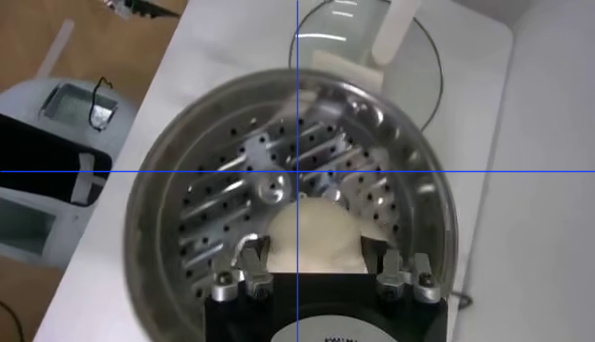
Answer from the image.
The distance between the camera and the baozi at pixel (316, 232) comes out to 9.0 inches.
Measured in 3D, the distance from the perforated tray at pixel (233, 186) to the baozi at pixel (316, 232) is 5.4 inches.
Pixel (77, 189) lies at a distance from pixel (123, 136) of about 7.9 inches.
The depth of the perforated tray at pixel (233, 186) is 13.0 inches.
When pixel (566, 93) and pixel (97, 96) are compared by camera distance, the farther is pixel (97, 96).
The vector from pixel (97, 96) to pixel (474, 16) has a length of 42.9 inches.
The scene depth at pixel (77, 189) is 34.9 inches.
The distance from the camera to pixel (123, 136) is 37.0 inches.
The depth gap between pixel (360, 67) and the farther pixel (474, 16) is 11.2 inches.
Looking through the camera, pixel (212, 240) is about 12.6 inches away.
